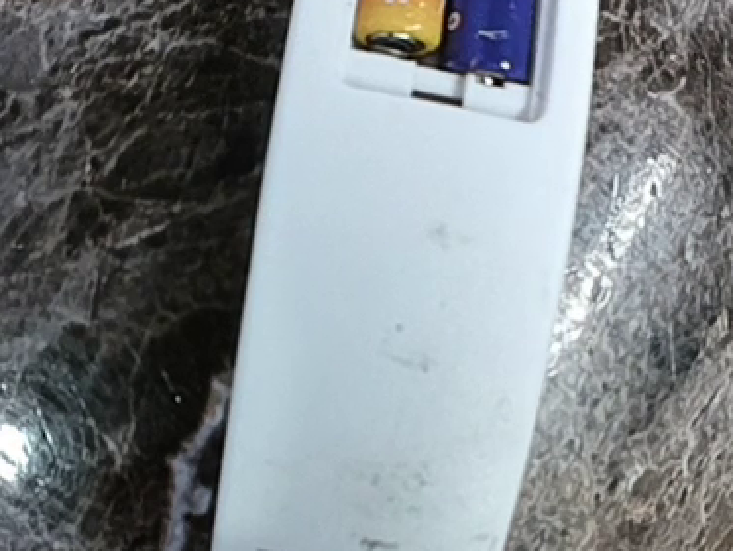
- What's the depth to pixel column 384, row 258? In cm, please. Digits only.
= 7.1
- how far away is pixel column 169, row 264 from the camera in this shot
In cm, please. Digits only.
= 8.7
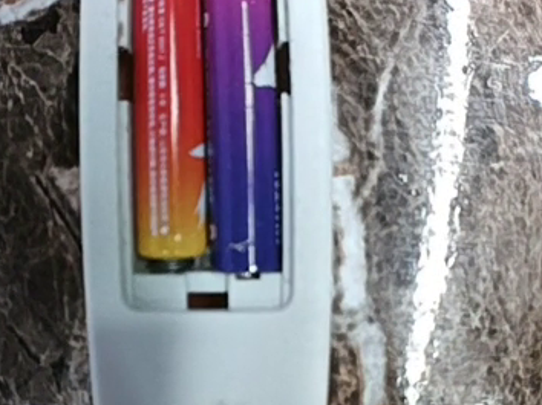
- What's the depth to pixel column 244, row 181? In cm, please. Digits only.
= 7.2
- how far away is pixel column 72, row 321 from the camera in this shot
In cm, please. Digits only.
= 9.3
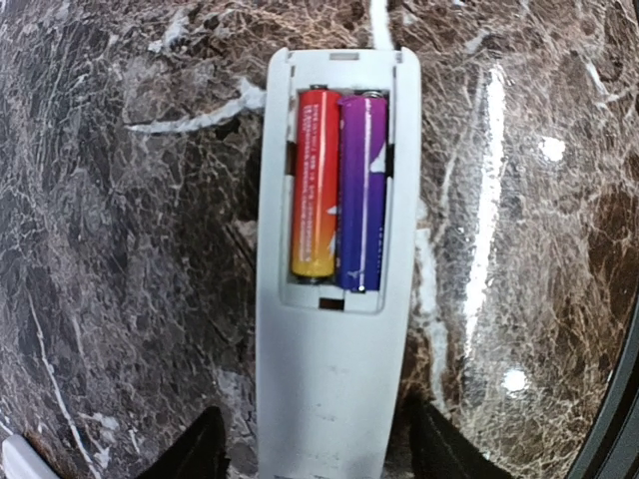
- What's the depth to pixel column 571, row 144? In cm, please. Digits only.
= 7.8
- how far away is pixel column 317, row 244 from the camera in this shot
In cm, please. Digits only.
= 7.7
